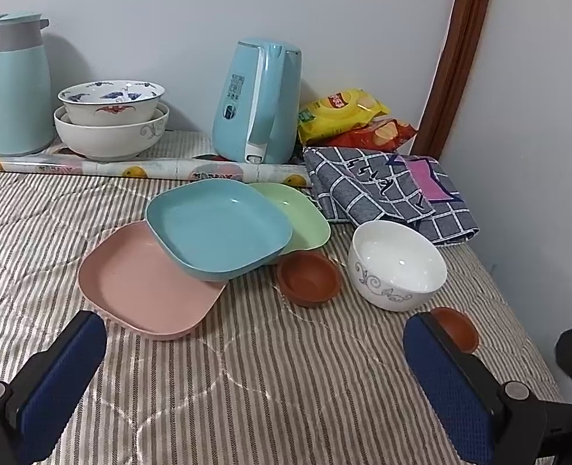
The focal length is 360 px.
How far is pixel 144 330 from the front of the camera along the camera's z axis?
0.938 feet

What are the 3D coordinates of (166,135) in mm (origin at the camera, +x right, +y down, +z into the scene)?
(-225, -183, 631)

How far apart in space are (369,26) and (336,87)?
15.1 centimetres

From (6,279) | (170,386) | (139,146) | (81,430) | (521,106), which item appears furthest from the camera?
(521,106)

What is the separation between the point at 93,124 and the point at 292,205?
12.47 inches

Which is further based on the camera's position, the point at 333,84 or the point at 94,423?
the point at 333,84

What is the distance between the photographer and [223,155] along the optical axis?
1.918ft

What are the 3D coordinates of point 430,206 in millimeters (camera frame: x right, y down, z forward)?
(236, -39, 550)

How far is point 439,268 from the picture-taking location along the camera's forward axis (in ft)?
1.320

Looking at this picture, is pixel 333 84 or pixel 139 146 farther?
pixel 333 84

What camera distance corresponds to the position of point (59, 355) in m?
0.075

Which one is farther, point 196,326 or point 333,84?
point 333,84

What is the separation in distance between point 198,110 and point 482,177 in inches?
23.67

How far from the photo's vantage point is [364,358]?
0.346 m

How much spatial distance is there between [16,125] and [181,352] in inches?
18.23

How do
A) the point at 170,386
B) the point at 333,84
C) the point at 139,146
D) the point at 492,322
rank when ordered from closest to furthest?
the point at 170,386
the point at 492,322
the point at 139,146
the point at 333,84

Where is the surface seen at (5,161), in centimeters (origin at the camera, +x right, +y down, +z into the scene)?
(-43.9, -10.7, 42.7)

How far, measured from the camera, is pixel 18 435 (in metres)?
0.052

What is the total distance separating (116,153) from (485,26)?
2.527ft

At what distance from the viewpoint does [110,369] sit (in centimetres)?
27.2

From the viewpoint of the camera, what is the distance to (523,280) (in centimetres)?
56.2

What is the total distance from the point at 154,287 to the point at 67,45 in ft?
1.644

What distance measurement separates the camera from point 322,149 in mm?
555
